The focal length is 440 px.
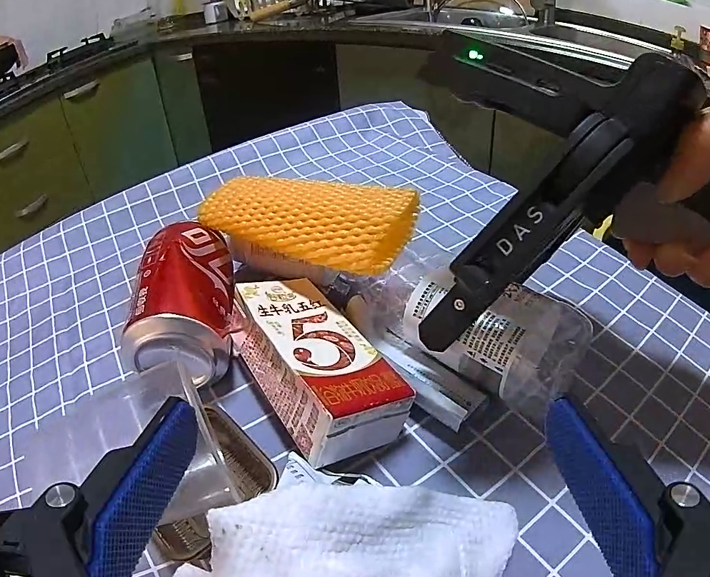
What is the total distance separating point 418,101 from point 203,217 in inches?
30.10

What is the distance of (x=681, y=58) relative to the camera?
0.758 metres

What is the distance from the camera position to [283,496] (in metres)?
0.158

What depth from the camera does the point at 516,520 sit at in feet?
0.589

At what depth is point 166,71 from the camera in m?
1.377

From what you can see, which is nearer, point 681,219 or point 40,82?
point 681,219

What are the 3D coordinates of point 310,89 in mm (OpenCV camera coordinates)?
(-120, -525, 1074)

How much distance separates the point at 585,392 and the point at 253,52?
4.006ft

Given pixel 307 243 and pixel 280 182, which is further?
pixel 280 182

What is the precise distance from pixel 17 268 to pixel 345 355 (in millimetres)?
374

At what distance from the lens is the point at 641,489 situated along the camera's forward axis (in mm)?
66

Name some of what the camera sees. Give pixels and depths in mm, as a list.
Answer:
- milk carton (323, 362): 215 mm

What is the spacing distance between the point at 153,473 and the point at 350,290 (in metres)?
0.185

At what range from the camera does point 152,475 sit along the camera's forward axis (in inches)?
3.31

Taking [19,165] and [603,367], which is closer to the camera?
[603,367]

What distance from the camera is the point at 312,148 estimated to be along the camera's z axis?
0.504 m

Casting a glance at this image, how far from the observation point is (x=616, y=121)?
0.132 metres

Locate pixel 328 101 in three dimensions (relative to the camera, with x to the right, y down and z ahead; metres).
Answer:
(-0.071, -0.483, 1.066)
